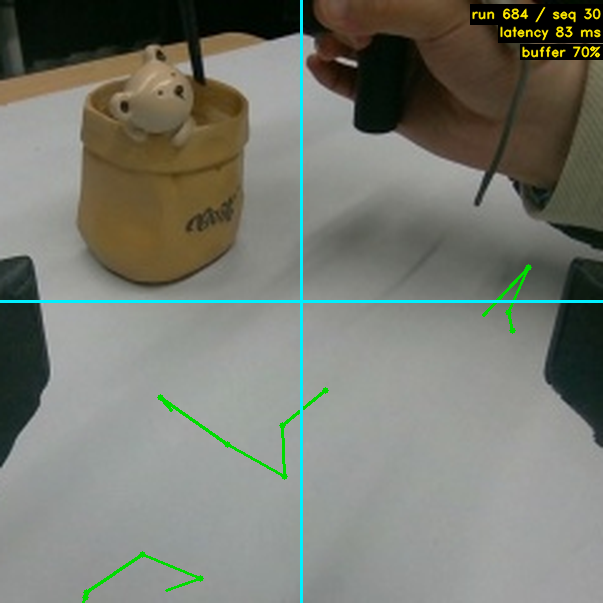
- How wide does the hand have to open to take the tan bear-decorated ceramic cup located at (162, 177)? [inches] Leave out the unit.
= 2.9
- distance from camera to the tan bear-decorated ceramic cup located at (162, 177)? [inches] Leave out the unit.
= 9.3
